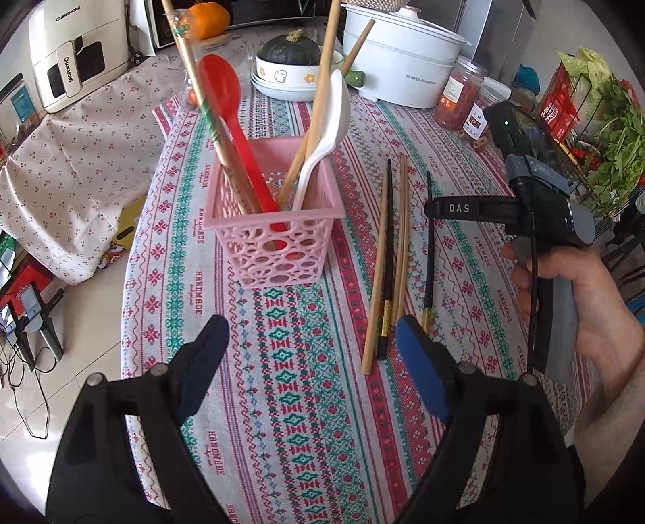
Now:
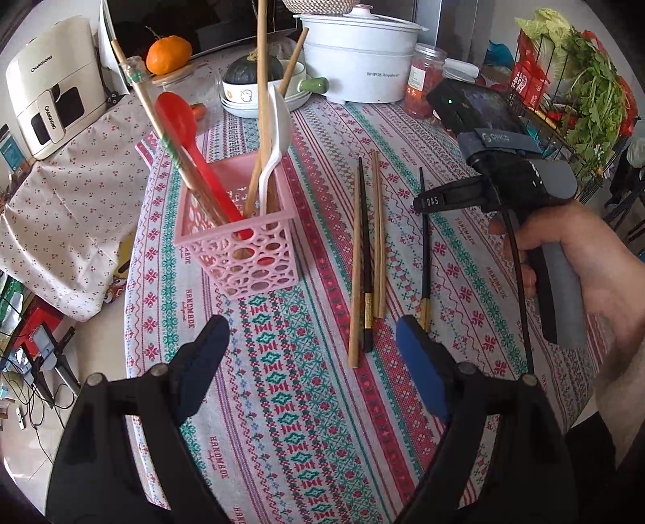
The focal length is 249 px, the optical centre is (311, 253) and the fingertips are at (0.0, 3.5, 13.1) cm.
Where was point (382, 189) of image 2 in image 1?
[408, 196]
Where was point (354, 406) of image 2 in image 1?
[361, 412]
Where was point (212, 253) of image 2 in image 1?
[242, 241]
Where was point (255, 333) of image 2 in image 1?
[268, 327]
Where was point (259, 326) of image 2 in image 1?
[273, 320]
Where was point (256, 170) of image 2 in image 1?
[299, 156]
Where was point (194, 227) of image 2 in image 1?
[223, 208]
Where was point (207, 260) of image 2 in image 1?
[232, 247]
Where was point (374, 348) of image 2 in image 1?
[387, 357]
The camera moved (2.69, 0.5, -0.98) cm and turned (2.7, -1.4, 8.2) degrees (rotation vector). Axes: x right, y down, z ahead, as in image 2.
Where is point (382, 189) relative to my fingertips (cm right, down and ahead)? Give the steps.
Match in image 1: (408, 196)
Lens distortion: too large to triangulate
Depth ~ 28.4 cm
Right of the camera ~ 8.5 cm
Down from the camera ~ -7.6 cm
Offset = (right, down, depth) - fingertips = (8.5, -7.6, 28.4) - (0.0, 3.5, 13.1) = (8.5, -11.1, 15.3) cm
Between the fingers? no
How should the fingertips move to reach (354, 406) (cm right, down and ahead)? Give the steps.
Match in image 1: (361, 412)
Lens distortion: too large to triangulate
Depth ~ 16.5 cm
Right of the camera ~ 3.3 cm
Down from the camera ~ 11.9 cm
Offset = (right, down, depth) - fingertips = (3.3, 11.9, 16.5) - (0.0, 3.5, 13.1) = (3.3, 8.4, 3.4) cm
Between the fingers? no
